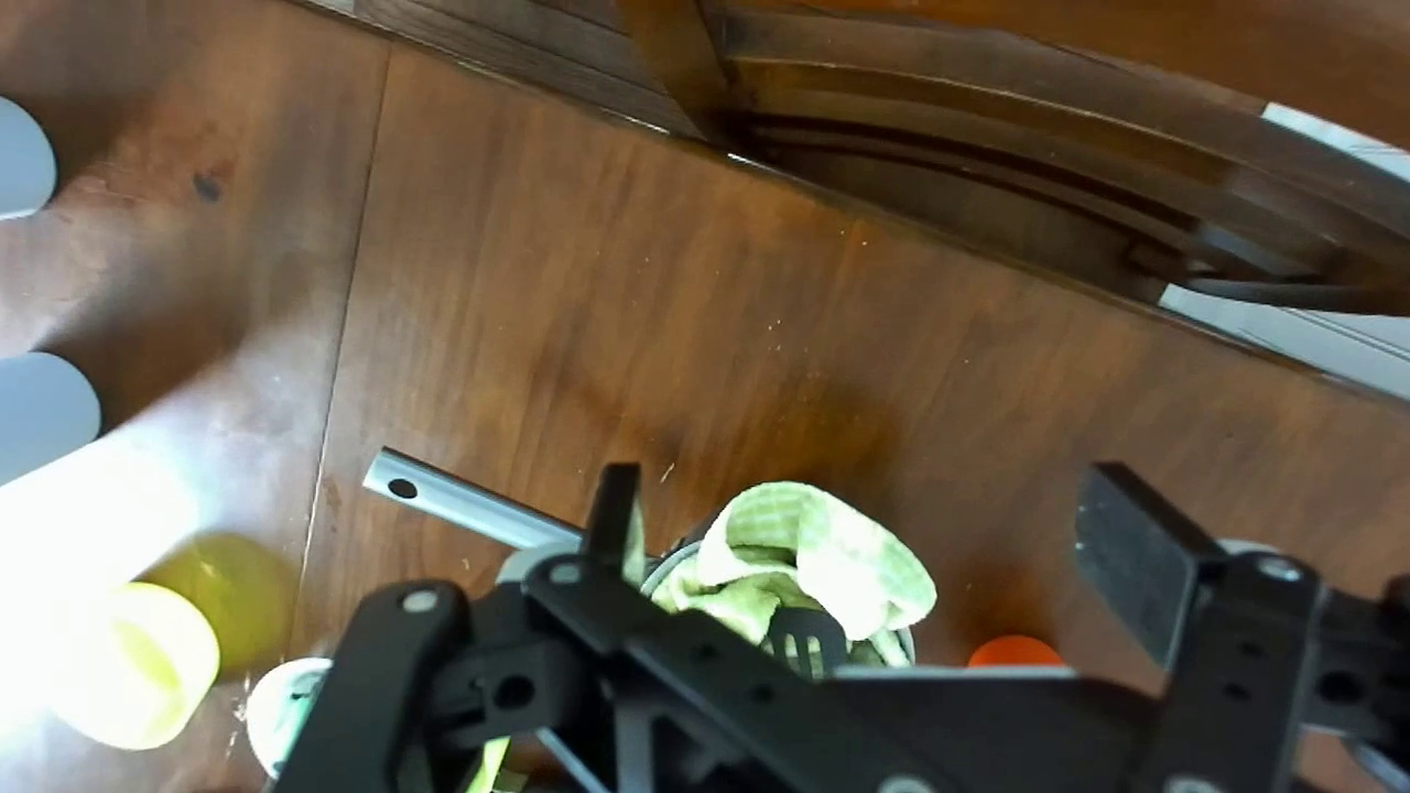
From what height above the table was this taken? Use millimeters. 448 millimeters
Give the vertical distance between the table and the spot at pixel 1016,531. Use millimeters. 0 millimeters
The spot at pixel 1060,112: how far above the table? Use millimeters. 52 millimeters
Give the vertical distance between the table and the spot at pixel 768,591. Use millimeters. 80 millimeters
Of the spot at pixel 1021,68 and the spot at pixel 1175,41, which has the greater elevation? the spot at pixel 1175,41
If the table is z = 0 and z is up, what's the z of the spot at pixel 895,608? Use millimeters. 120 millimeters
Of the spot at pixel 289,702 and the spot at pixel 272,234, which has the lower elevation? the spot at pixel 272,234
